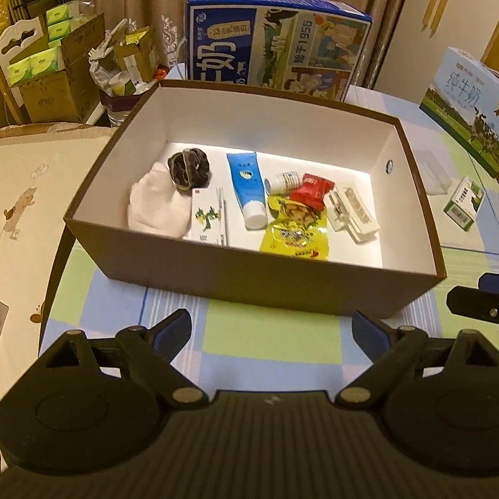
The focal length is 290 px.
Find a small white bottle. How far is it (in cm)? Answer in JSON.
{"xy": [284, 182], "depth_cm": 37.1}
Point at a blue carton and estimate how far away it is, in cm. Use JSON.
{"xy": [294, 45], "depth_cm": 35.1}
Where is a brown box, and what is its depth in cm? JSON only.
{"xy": [282, 115], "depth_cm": 36.6}
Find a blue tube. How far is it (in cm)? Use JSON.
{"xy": [248, 184], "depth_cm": 37.8}
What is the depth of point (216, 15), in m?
0.280
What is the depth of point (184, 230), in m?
0.327
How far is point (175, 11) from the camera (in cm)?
107.0
